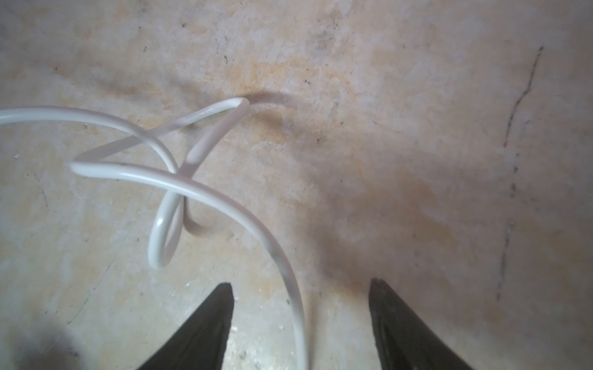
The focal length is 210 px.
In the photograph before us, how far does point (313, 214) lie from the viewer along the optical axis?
0.475ft

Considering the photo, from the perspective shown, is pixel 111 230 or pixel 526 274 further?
pixel 111 230

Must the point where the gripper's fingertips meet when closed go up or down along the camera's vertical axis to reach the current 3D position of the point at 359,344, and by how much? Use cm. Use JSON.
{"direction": "down", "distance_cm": 4.0}

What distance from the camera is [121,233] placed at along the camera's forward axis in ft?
0.591

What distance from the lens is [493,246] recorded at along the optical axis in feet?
0.387

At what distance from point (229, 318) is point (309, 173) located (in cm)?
9.4

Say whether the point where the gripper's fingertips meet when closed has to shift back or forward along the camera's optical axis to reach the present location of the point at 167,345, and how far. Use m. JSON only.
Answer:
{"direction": "back", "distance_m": 0.034}

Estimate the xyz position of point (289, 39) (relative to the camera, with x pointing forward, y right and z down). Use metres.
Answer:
(0.176, -0.008, -0.113)

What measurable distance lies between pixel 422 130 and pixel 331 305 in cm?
12.2

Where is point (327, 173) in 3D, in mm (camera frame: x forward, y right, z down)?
(148, 20, -6)

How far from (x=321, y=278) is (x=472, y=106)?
143mm

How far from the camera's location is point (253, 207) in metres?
0.156

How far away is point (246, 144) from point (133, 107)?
133 mm

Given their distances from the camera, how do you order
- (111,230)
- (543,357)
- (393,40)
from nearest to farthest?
(543,357)
(393,40)
(111,230)

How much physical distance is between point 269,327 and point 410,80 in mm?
186

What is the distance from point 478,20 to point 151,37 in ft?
0.952

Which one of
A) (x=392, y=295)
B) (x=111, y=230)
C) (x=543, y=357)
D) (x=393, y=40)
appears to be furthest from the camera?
(x=111, y=230)

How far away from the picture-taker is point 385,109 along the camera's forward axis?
0.481 ft

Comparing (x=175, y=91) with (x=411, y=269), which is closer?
(x=411, y=269)

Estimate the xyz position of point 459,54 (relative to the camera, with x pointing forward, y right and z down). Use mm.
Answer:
(142, 110, -81)

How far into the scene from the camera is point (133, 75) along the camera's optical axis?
8.39 inches

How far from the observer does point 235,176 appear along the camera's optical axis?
0.164 m

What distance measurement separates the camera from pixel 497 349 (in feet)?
0.359

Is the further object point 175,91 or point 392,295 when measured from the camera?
point 175,91

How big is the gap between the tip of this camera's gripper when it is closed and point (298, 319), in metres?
0.047

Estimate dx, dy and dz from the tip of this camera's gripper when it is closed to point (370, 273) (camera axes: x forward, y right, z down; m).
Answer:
(0.035, 0.045, 0.003)

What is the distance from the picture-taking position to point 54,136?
22.4 centimetres
